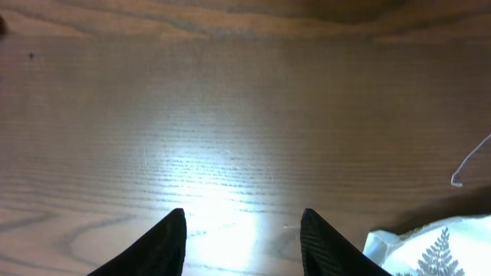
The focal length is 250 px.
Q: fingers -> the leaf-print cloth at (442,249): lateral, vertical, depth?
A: 0.190 meters right, 0.126 meters down and 0.100 meters forward
